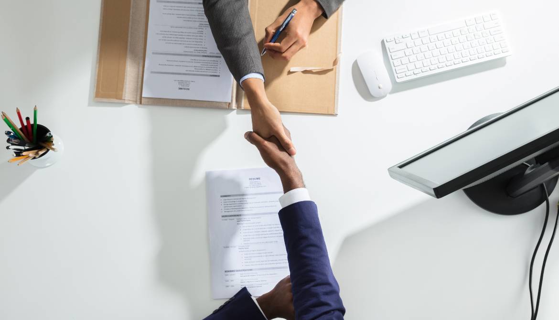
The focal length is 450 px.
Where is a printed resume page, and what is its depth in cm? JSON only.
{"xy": [245, 231], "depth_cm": 100.4}
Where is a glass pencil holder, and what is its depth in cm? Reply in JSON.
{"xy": [49, 152], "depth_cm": 98.6}
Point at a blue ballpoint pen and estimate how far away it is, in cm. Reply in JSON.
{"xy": [281, 29], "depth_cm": 100.8}
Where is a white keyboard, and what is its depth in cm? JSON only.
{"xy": [446, 47], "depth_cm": 104.0}
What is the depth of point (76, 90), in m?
1.026
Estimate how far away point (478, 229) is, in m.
1.023
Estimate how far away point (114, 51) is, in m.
1.028
